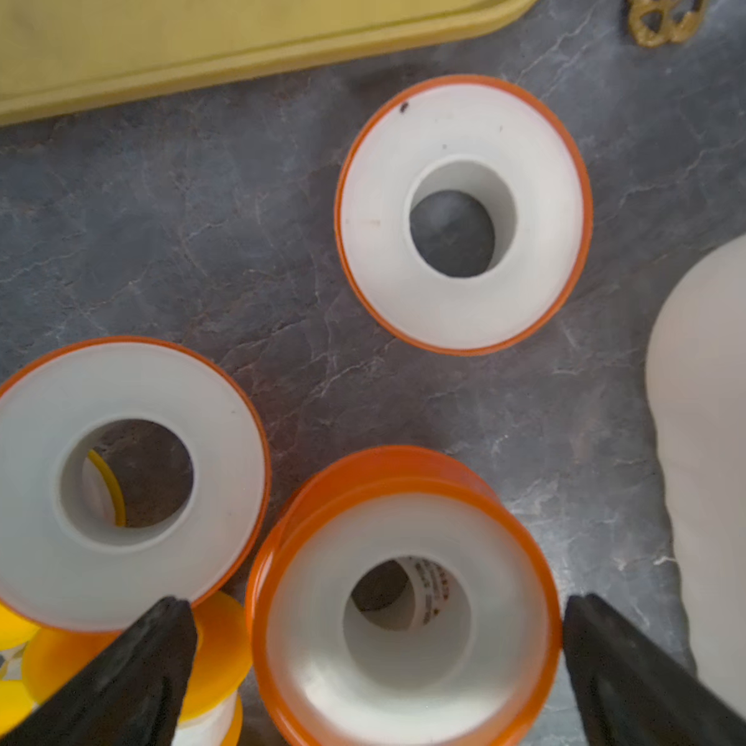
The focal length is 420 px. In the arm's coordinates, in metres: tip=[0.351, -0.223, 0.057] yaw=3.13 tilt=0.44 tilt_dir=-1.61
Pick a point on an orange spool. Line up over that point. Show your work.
Orange spool: pixel (349, 679)
Spot straight below the gripper: (374, 525)
Gap right in the image ≈ -0.007 m
Gap up in the image ≈ -0.018 m
Image right, in the arm's axes = (cos(yaw), sin(yaw)) = (cos(3.13), sin(3.13)) = (-1.000, 0.012)
Image up, in the arm's axes = (-sin(yaw), cos(yaw)) = (-0.012, -1.000)
Move = gap right × image right + gap up × image up = -0.007 × (-1.000, 0.012) + (-0.018) × (-0.012, -1.000) = (0.007, 0.018) m
Goal = tip + move = (0.351, -0.223) + (0.007, 0.018) = (0.358, -0.205) m
Length of the move = √(0.007² + 0.018²) = 0.019 m
Lined up already (within 0.02 m)? 0.019 < 0.02, so yes
